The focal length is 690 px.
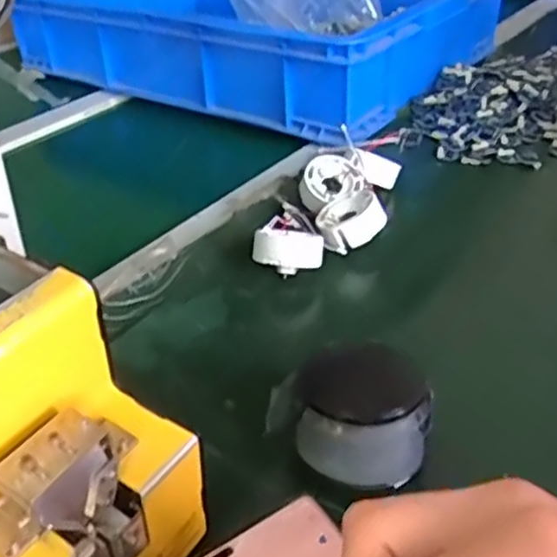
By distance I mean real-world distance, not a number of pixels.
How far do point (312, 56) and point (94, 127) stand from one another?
406 millimetres

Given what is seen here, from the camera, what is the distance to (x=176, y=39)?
0.790 meters

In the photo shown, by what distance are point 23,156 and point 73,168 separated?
85mm

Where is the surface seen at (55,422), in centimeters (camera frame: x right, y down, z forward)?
(-9.7, 6.2, 29.4)

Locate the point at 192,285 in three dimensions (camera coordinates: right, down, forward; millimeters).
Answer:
(-68, 6, 541)

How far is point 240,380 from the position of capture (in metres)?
0.470

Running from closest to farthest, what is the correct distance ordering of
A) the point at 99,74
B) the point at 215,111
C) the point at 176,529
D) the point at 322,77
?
the point at 176,529
the point at 322,77
the point at 215,111
the point at 99,74

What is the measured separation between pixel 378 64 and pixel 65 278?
52.7 cm

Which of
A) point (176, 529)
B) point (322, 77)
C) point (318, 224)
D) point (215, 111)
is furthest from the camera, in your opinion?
point (215, 111)

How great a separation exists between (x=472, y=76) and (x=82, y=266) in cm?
67.7

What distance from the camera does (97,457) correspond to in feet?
0.963

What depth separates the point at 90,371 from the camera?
1.066 ft

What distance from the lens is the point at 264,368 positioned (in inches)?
19.12

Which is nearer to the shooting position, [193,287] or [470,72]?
[193,287]

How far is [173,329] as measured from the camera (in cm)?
50.8

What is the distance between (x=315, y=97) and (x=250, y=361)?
0.353 metres

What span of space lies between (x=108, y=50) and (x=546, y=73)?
1.820 feet

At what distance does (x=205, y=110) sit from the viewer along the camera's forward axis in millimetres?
831

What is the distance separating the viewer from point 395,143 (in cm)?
68.4

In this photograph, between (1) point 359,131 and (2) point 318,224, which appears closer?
(2) point 318,224

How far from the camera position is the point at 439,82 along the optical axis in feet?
2.800

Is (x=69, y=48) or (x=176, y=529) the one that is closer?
(x=176, y=529)

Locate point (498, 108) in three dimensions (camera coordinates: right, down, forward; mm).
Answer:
(248, -192, 785)
